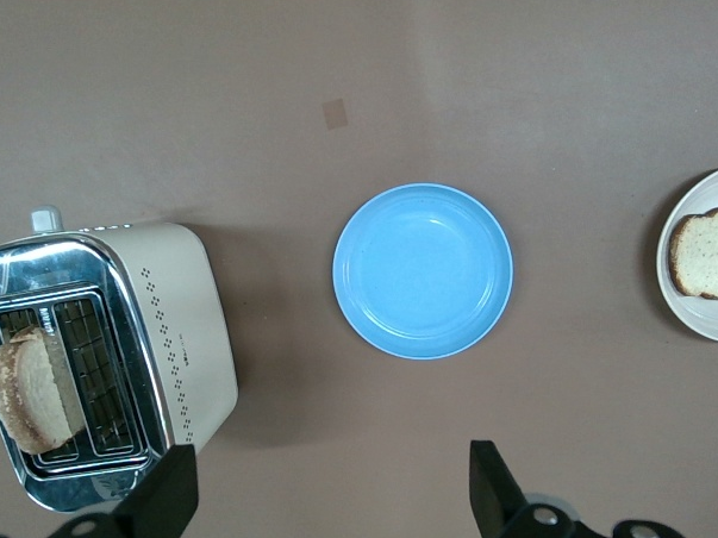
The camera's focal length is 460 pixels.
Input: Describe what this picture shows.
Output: A toaster with a slice of bread in it sits on the left of a plain surface, with an empty blue plate in the middle, a white plate holding bread at the right edge, and dark gripper fingers at the bottom.
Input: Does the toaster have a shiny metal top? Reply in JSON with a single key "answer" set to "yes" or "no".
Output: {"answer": "yes"}
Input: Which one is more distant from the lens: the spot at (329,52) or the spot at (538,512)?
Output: the spot at (329,52)
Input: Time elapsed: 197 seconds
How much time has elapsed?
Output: 197 seconds
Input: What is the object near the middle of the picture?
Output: A blue plate
